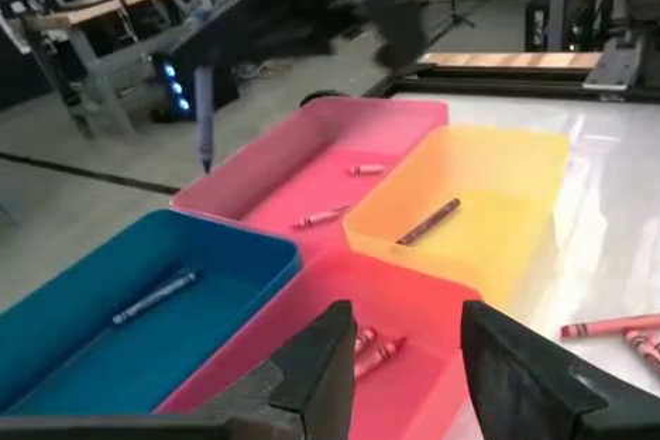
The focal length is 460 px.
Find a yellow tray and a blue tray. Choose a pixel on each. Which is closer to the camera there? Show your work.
Yellow tray: at (474, 198), depth ≈ 46.5 cm
Blue tray: at (66, 325), depth ≈ 39.5 cm
Depths: 39.5 < 46.5
Answer: blue tray
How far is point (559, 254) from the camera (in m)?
0.39
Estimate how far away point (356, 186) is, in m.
0.54
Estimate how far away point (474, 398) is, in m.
0.10
